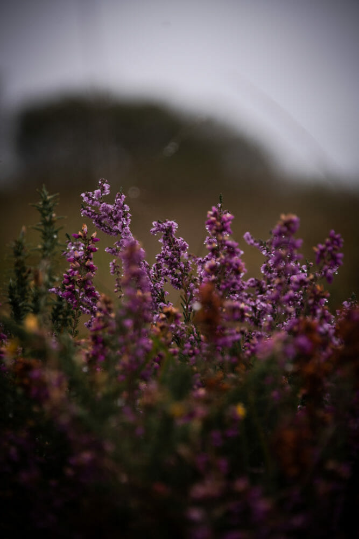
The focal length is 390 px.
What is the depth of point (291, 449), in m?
0.146
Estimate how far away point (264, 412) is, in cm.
19.9
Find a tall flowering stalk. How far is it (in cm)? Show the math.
Location: (79, 277)
Opposite edges: (74, 334), (84, 224)
Apparent size = sqrt((84 - 74)^2 + (334 - 224)^2) = 110 px
Physical size: about 8.1 cm
Distance = focal length * physical size / apparent size = 390 * 8.1 / 110 = 28.7 cm
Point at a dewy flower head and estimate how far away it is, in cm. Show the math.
Location: (329, 256)
Opposite edges: (328, 282), (333, 230)
Apparent size = sqrt((333 - 328)^2 + (282 - 230)^2) = 52 px
Physical size: about 2.9 cm
Distance = focal length * physical size / apparent size = 390 * 2.9 / 52 = 21.8 cm
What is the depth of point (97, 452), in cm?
16.3
